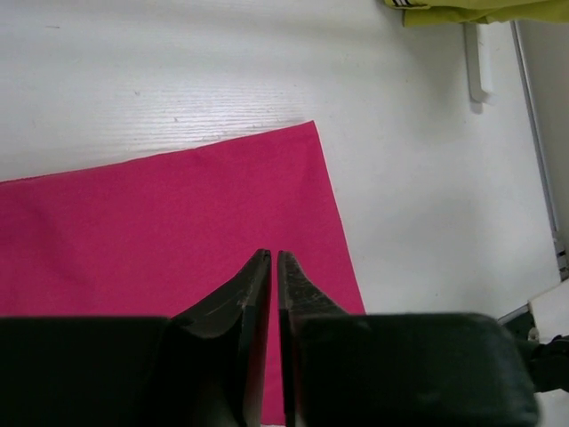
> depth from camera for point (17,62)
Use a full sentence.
Point (17,62) lies at roughly 28.3 cm from the camera.
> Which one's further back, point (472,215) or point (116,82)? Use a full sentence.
Given point (472,215) and point (116,82), the farther one from the lens is point (472,215).
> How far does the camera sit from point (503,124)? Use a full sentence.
From where the picture was taken, point (503,124) is about 57.7 cm away.
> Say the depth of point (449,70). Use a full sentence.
The z-distance from the camera to point (449,70) is 52.5 cm.
